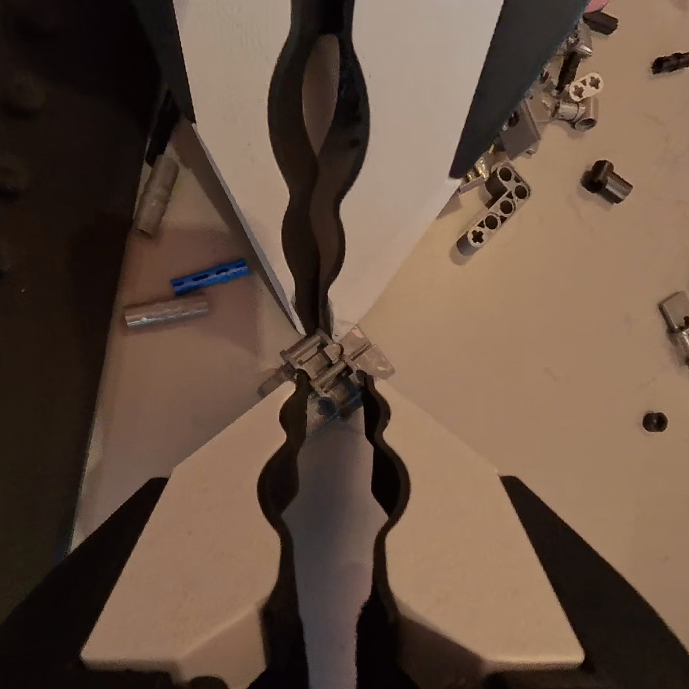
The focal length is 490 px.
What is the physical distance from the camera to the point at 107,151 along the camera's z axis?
0.15m

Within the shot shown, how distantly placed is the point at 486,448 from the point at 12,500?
0.14 m

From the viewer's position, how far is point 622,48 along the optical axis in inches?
8.33

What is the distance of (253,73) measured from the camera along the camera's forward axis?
0.11 metres

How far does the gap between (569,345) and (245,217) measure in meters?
0.12

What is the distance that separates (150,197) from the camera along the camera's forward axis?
15.4 cm

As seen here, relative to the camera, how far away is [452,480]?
0.09 meters

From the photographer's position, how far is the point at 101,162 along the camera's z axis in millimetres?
144

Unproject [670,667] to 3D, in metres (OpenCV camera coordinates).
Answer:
(0.042, 0.042, 0.056)

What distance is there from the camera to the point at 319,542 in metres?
0.15

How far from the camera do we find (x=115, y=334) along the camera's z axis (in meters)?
0.15

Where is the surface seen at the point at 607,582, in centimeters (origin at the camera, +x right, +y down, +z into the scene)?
(4.0, 3.7, 6.9)

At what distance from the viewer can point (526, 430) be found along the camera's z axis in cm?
17.3

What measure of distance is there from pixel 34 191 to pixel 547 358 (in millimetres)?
167

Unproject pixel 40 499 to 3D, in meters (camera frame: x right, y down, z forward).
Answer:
(-0.081, 0.043, 0.123)
